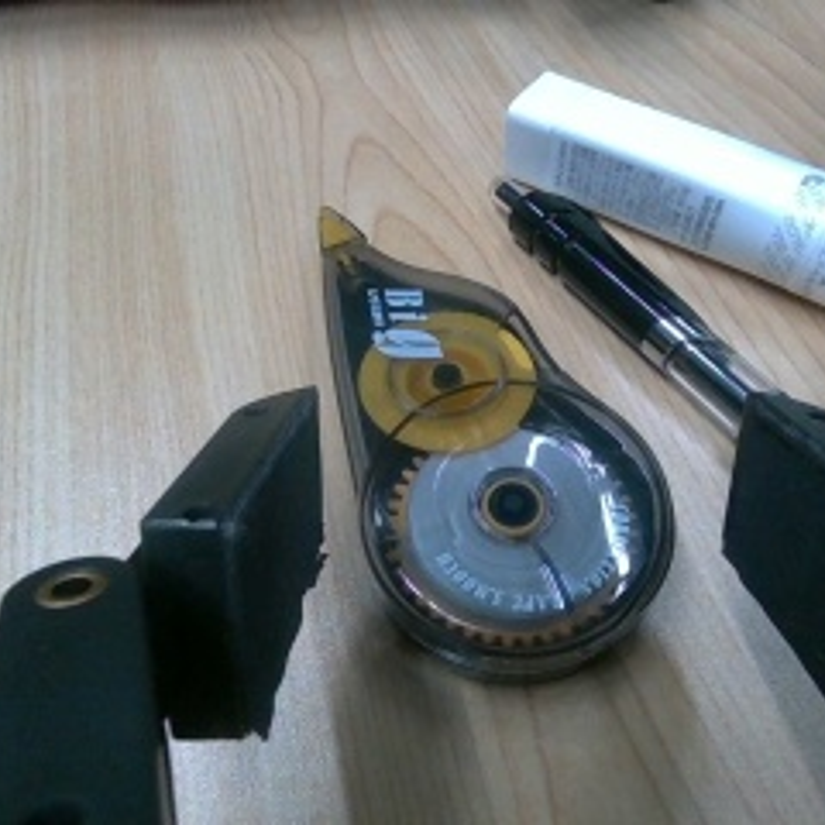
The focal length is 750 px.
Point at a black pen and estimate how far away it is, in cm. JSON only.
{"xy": [620, 300], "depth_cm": 14.8}
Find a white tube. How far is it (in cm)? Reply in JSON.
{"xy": [723, 194], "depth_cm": 15.0}
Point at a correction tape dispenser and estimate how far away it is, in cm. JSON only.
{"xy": [496, 496], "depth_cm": 11.8}
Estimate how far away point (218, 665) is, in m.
0.07
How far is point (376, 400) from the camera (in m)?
0.13
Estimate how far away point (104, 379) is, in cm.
14.7
